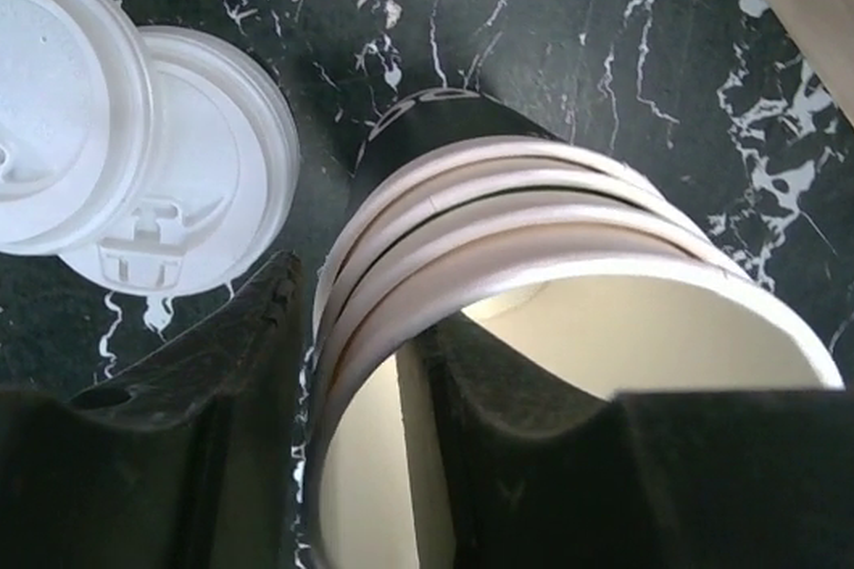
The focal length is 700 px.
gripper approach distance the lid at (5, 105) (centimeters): 6.7
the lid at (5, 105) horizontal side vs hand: left
